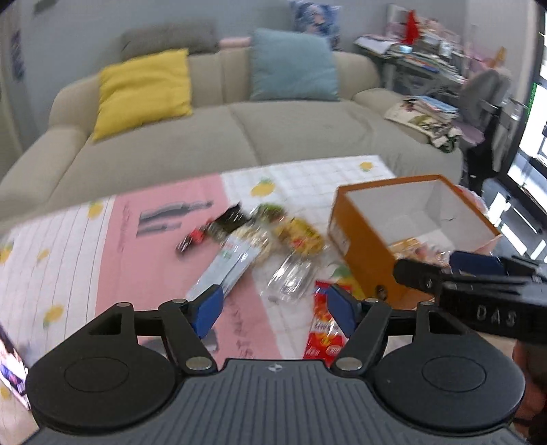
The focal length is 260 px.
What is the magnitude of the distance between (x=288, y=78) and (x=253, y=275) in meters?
1.04

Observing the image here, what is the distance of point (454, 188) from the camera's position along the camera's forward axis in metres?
0.47

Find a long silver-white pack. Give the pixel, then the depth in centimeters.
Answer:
(232,264), 41.1 centimeters

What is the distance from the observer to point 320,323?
0.36 meters

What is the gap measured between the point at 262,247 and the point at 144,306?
23.2 cm

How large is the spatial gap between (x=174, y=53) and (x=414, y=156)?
117.2 cm

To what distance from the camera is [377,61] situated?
1.35 meters

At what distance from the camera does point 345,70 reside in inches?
49.57

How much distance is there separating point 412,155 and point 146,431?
1095mm

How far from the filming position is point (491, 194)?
5.134 ft

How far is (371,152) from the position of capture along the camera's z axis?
2.723 feet

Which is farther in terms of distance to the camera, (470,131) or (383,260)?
(470,131)

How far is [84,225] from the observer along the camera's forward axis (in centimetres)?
49.9

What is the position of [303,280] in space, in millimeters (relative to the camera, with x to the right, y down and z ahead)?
(48, 87, 425)

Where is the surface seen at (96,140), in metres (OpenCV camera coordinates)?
(-0.751, -0.370, 0.832)

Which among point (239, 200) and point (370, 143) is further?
point (370, 143)

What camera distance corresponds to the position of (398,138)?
92.2 centimetres

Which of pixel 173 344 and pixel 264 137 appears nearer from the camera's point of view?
pixel 173 344
